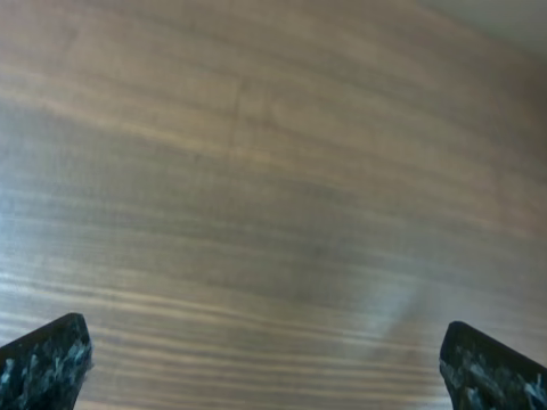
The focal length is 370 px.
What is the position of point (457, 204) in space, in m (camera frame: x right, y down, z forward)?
(0.226, -0.001, 0.454)

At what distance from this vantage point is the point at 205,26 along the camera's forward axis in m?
0.407

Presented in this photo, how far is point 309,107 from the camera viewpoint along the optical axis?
1.377 ft

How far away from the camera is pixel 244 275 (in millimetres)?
316

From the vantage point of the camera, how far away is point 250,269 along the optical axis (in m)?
0.320

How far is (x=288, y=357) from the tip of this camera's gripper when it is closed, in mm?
229

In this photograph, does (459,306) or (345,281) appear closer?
(345,281)

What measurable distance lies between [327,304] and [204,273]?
11.5 cm

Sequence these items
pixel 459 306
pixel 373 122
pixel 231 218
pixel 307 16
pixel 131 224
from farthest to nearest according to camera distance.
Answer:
pixel 307 16
pixel 373 122
pixel 459 306
pixel 231 218
pixel 131 224

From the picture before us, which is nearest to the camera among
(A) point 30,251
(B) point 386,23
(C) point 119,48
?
(A) point 30,251

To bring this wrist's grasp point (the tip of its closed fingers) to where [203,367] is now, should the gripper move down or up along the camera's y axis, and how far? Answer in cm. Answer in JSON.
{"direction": "down", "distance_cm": 8.8}

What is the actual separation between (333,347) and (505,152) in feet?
1.347

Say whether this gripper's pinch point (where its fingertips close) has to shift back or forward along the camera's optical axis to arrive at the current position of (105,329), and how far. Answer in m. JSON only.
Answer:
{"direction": "forward", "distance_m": 0.166}

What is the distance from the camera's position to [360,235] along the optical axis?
37.9 centimetres

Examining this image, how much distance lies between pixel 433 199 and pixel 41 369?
1.437 feet

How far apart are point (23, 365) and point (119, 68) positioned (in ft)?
1.091

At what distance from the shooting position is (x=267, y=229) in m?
0.341

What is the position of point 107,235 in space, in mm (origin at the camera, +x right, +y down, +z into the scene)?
(-129, 23, 285)

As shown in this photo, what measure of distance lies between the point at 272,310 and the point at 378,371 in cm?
11.4

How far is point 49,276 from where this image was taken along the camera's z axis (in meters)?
0.260

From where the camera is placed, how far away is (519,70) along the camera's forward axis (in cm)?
65.0

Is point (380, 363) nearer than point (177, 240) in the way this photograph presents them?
No

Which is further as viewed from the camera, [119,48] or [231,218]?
[119,48]

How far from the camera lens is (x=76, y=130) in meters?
0.308

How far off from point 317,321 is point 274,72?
27.3cm

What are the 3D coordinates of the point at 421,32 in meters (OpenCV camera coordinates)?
(0.229, -0.268, 0.573)

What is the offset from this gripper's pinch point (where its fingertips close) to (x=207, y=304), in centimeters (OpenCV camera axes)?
(-5.1, 4.6, 20.0)
